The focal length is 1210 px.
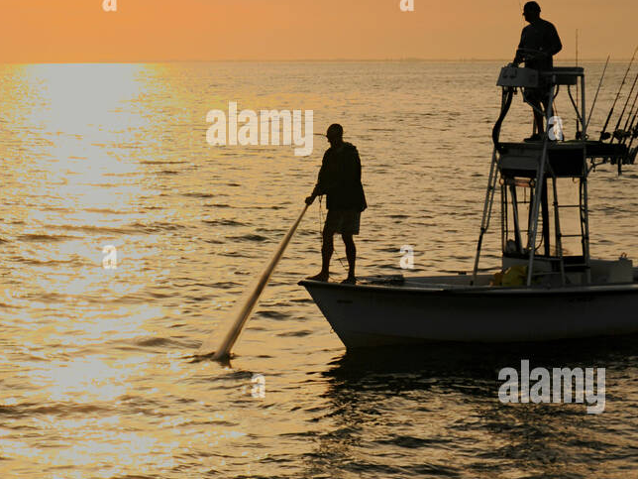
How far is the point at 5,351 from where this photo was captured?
2199 cm

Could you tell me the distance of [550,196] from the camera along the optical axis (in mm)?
22917

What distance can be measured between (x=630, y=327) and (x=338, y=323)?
212 inches

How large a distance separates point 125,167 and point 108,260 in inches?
1682

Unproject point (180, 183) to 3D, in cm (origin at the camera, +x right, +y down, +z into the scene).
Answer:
(-731, -293, 6371)

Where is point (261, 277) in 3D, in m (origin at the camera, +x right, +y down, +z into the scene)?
(-1.05, 0.68, 21.96)

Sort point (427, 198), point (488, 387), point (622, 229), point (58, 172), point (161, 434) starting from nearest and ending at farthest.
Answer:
point (161, 434) → point (488, 387) → point (622, 229) → point (427, 198) → point (58, 172)

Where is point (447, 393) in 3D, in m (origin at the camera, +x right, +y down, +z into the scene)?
(2.04, 2.44, 19.59)

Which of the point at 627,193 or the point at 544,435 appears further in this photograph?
the point at 627,193

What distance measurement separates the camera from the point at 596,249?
1561 inches

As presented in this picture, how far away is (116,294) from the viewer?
29.1 m

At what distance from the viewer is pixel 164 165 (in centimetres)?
7808

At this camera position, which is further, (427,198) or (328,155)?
(427,198)

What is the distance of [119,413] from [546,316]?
7.94 m

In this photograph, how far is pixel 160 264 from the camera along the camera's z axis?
3447 cm

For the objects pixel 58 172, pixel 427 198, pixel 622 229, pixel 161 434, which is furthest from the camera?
pixel 58 172

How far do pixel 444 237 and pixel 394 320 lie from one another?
2026 cm

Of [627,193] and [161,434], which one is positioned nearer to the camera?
[161,434]

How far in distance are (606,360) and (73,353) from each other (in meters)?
9.52

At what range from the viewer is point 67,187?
62.5 meters

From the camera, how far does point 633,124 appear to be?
22.2 metres

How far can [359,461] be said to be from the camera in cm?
1578

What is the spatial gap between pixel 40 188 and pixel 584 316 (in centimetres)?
4405
